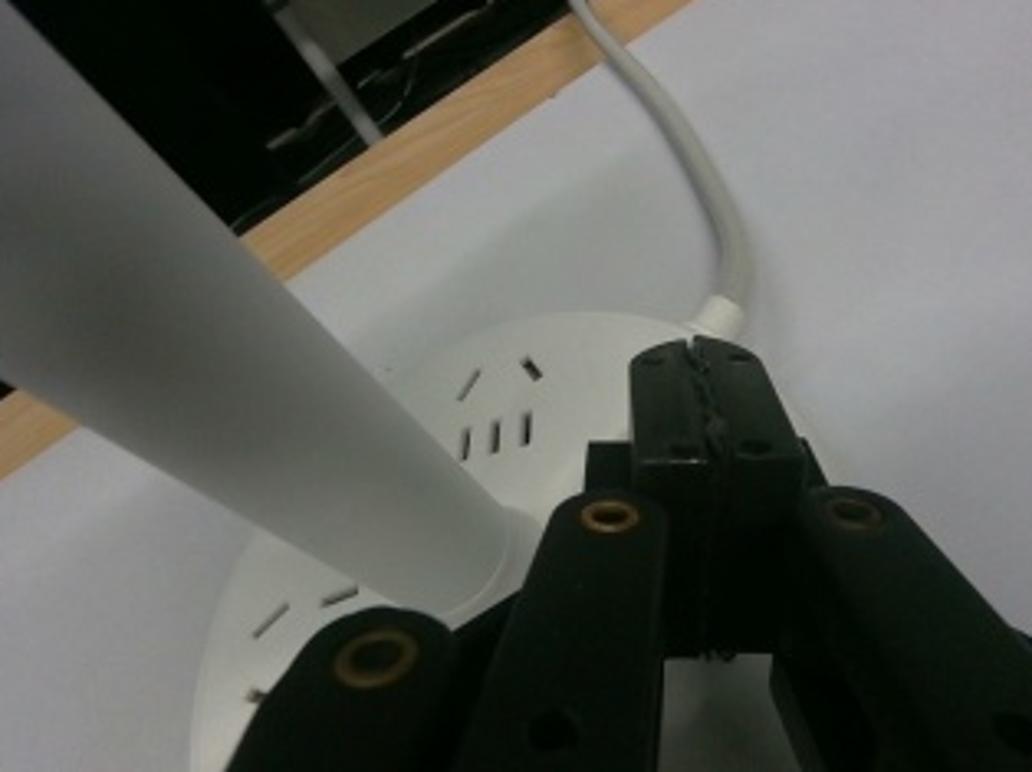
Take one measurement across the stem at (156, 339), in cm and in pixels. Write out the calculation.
Actual span ≈ 2.1 cm
Edge pixels: (75, 419), (246, 251)
Span in the image = √((246 - 75)² + (419 - 251)²) = 240 px
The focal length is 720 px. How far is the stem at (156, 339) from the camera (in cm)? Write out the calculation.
Distance from the camera = focal length × actual span / span in the image = 720 × 2.1 / 240 = 6.3 cm
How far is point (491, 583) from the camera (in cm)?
9.4
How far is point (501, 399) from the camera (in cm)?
14.0
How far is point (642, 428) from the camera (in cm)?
8.3
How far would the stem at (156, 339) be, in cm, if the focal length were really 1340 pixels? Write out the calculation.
Distance from the camera = focal length × actual span / span in the image = 1340 × 2.1 / 240 = 11.7 cm
